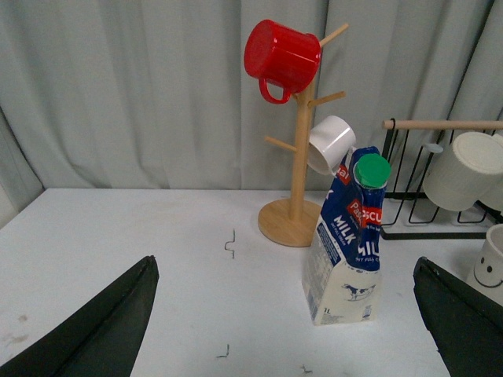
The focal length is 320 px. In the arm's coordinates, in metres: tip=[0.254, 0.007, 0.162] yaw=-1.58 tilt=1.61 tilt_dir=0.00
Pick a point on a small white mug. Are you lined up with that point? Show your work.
Small white mug: pixel (484, 278)
Spot straight below the gripper: below the image
Gap right in the image ~ 0.281 m
Gap up in the image ~ 0.209 m
Image right, in the arm's axes = (cos(yaw), sin(yaw)) = (cos(-1.58), sin(-1.58)) = (-0.009, -1.000)
Image up, in the arm's axes = (-sin(yaw), cos(yaw)) = (1.000, -0.009)
Move = gap right * image right + gap up * image up = 0.281 * (-0.009, -1.000) + 0.209 * (1.000, -0.009) = (0.206, -0.283) m
Target = tip + move = (0.254, 0.007) + (0.206, -0.283) = (0.460, -0.276) m
Distance to move = sqrt(0.206**2 + (-0.283)**2) = 0.350 m
Lined up (within 0.02 m)? 0.350 >= 0.02, so no
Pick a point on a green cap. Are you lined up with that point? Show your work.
Green cap: pixel (372, 170)
Spot straight below the gripper: below the image
Gap right in the image ~ 0.100 m
Gap up in the image ~ 0.177 m
Image right, in the arm's axes = (cos(yaw), sin(yaw)) = (cos(-1.58), sin(-1.58)) = (-0.009, -1.000)
Image up, in the arm's axes = (-sin(yaw), cos(yaw)) = (1.000, -0.009)
Move = gap right * image right + gap up * image up = 0.100 * (-0.009, -1.000) + 0.177 * (1.000, -0.009) = (0.176, -0.102) m
Target = tip + move = (0.254, 0.007) + (0.176, -0.102) = (0.430, -0.095) m
Distance to move = sqrt(0.176**2 + (-0.102)**2) = 0.203 m
Lined up (within 0.02 m)? 0.203 >= 0.02, so no
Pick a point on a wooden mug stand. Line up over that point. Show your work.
Wooden mug stand: pixel (287, 220)
Spot straight below the gripper: below the image
Gap right in the image ~ 0.056 m
Gap up in the image ~ 0.369 m
Image right, in the arm's axes = (cos(yaw), sin(yaw)) = (cos(-1.58), sin(-1.58)) = (-0.009, -1.000)
Image up, in the arm's axes = (-sin(yaw), cos(yaw)) = (1.000, -0.009)
Move = gap right * image right + gap up * image up = 0.056 * (-0.009, -1.000) + 0.369 * (1.000, -0.009) = (0.368, -0.059) m
Target = tip + move = (0.254, 0.007) + (0.368, -0.059) = (0.622, -0.052) m
Distance to move = sqrt(0.368**2 + (-0.059)**2) = 0.373 m
Lined up to begin with (within 0.02 m)? 0.373 >= 0.02, so no
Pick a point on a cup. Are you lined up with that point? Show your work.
Cup: pixel (281, 55)
Spot straight below the gripper: below the image
Gap right in the image ~ 0.024 m
Gap up in the image ~ 0.305 m
Image right, in the arm's axes = (cos(yaw), sin(yaw)) = (cos(-1.58), sin(-1.58)) = (-0.009, -1.000)
Image up, in the arm's axes = (-sin(yaw), cos(yaw)) = (1.000, -0.009)
Move = gap right * image right + gap up * image up = 0.024 * (-0.009, -1.000) + 0.305 * (1.000, -0.009) = (0.305, -0.027) m
Target = tip + move = (0.254, 0.007) + (0.305, -0.027) = (0.559, -0.020) m
Distance to move = sqrt(0.305**2 + (-0.027)**2) = 0.306 m
Lined up (within 0.02 m)? 0.306 >= 0.02, so no
